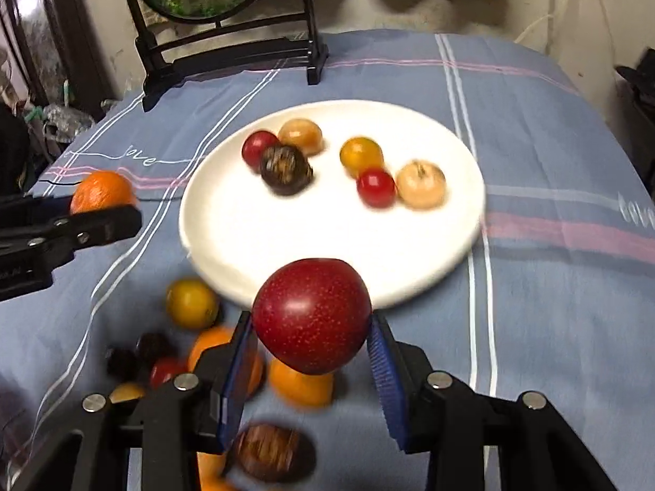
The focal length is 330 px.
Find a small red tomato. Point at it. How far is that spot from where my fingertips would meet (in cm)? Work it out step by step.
Where the fingertips would meet: pixel (317, 326), depth ~ 12.9 cm
Small red tomato: pixel (376, 185), depth ~ 25.3 cm
Ahead = object depth - fingertip depth = 25.3 - 12.9 = 12.4 cm
Right of the fingertips ~ 4.8 cm
Down from the fingertips ~ -7.7 cm
Total distance = sqrt(ahead**2 + right**2 + down**2) = sqrt(12.4**2 + 4.8**2 + (-7.7)**2) = 15.4 cm
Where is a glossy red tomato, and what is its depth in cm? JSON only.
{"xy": [166, 367], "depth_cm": 17.9}
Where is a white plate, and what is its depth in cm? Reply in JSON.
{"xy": [240, 231], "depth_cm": 27.5}
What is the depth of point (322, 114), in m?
0.34
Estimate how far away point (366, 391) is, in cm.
17.6
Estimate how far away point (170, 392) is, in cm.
7.0
